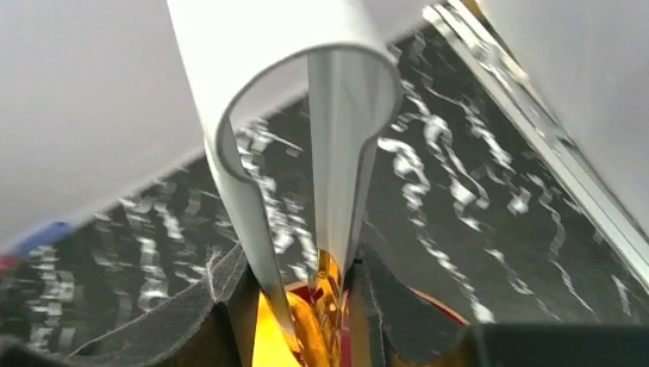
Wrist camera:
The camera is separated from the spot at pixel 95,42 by 46.6cm.
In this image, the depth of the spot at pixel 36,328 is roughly 54.9cm.
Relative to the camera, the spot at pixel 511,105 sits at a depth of 47.8cm.
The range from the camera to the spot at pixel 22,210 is 58.2cm.
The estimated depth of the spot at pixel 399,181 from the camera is 47.7cm.
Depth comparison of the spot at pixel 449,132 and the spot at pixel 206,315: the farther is the spot at pixel 449,132.
